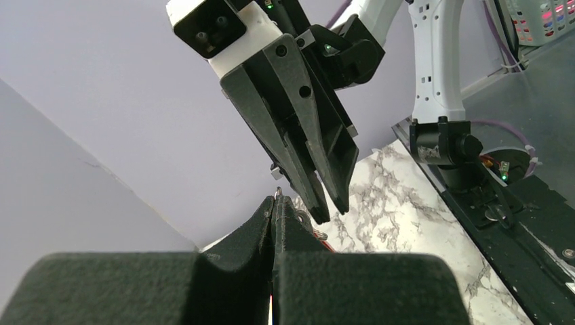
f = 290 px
> depth from camera for pixel (502, 191)
In cm, please. Tell me briefly.
45.0 centimetres.
> What's the camera's distance to pixel (310, 239) (cm)? Tell me briefly.
8.9 centimetres, roughly.
> From where this photo was taken, how far away is pixel (35, 257) (cm)? Tell me briefly.
Close to 59.0 centimetres.
> Looking at this photo, what's the depth of pixel (182, 215) (cm)? Tell me briefly.
The depth is 95.0 centimetres.
> Tell me if pixel (121, 65) is nearer to the camera than 100 centimetres. (Y/N)
Y
> camera to pixel (196, 239) longer than camera to pixel (227, 154)? (Y/N)
Y
> If you stretched a string from pixel (35, 257) straight to pixel (227, 154), how long would it be (cm)? Tell me briefly.
They're about 47.3 centimetres apart.
